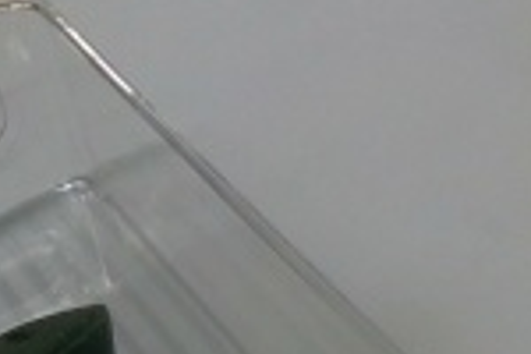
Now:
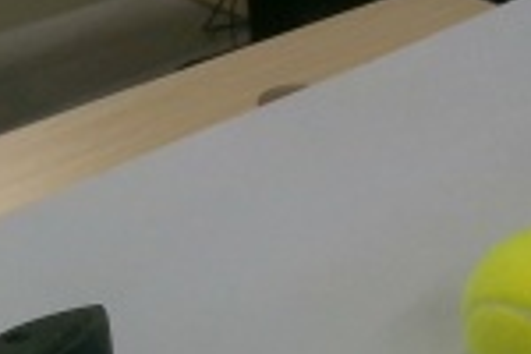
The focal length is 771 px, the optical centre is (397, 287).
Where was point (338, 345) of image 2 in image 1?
[505, 56]
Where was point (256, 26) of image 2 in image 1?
out of view
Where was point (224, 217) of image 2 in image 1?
out of view
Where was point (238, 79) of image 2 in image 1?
out of view
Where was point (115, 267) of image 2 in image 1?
out of view
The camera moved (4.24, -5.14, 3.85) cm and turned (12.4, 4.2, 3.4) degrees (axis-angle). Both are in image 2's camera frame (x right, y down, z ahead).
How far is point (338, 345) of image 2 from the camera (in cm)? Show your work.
Same point in image 1: (505, 56)
Lens distortion: small
With the camera's turn undone = (505, 56) rotated by (-12.4, -4.2, -3.4) degrees = (436, 226)
Disparity in y = 226 - 345 = -119 px
Pixels from centre = 226 - 287 = -61 px
Depth = (focal length * move down - pixels from centre * move ahead) / disparity = (771 * (-5.14) - (-61) * 3.85) / (-119) = (-3962.94 - (-234.85)) / (-119) = -3728.09 / (-119) = 31.3 cm
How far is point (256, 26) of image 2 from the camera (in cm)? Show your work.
Same point in image 1: out of view, so can't triangulate
Estimated depth: about 146.5 cm
